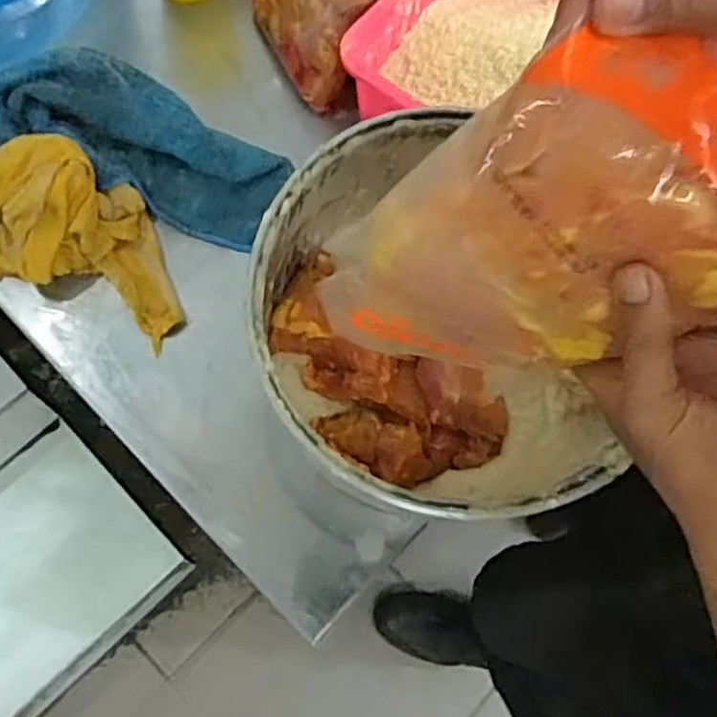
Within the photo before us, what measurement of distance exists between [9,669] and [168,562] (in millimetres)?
274

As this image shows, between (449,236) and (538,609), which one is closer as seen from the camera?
(449,236)

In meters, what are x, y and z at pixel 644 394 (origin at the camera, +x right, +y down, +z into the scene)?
(0.111, 0.014, 0.297)

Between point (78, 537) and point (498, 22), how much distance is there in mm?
981

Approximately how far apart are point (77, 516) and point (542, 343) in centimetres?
102.1

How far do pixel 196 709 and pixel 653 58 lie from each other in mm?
1283

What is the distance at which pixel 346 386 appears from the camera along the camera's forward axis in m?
0.493

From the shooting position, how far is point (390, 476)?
1.542 ft

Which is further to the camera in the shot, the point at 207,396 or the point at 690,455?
the point at 207,396

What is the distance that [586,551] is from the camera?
1.842 ft

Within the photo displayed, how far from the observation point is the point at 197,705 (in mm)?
1273

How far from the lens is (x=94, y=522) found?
119.1 cm

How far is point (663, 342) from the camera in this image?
0.961 feet

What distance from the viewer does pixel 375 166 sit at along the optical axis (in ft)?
1.582

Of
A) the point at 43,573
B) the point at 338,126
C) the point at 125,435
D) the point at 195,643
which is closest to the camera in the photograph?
the point at 125,435

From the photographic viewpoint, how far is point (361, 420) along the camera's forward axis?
48.2 cm

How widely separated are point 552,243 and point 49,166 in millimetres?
380

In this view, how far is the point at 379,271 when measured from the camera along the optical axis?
0.335 metres

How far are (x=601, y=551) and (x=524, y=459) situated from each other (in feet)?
0.372

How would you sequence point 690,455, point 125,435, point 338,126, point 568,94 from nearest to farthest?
point 568,94 < point 690,455 < point 125,435 < point 338,126

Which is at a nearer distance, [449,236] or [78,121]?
[449,236]

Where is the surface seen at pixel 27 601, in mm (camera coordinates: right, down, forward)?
(-511, 374, 1137)

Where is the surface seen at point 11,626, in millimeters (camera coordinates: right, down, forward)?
(-529, 409, 1125)
